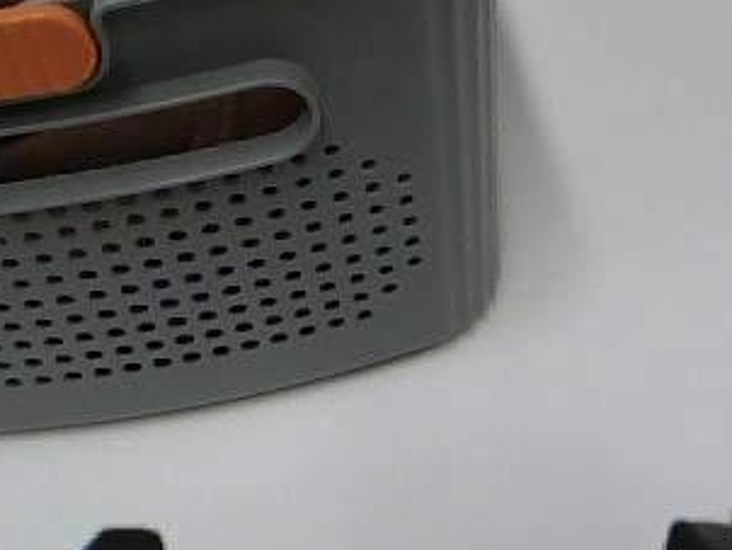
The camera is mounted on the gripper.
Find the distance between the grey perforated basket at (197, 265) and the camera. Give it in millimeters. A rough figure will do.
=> 378 millimetres
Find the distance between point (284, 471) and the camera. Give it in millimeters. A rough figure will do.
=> 422 millimetres
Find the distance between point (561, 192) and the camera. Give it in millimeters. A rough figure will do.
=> 494 millimetres
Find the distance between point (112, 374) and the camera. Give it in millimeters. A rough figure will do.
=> 416 millimetres
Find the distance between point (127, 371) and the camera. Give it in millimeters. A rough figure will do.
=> 415 millimetres
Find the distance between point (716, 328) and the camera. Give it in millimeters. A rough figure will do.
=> 438 millimetres
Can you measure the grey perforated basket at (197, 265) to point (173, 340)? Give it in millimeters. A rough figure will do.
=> 39 millimetres
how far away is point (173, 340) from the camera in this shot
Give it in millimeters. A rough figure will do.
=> 405 millimetres
